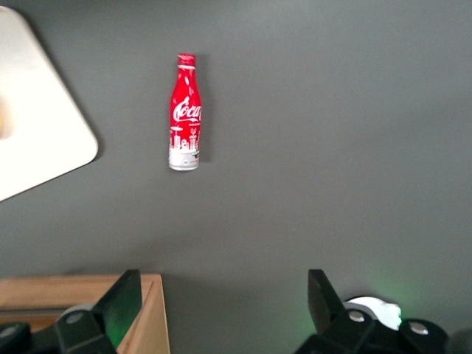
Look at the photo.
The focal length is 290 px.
will need to grip the bottle, how wide is it
[m] Just the number.
0.049

Okay, and how long is the bottle? [m] Just the number.
0.184

Tell me the distance from the camera to the bottle. [m] Just the number.
0.443

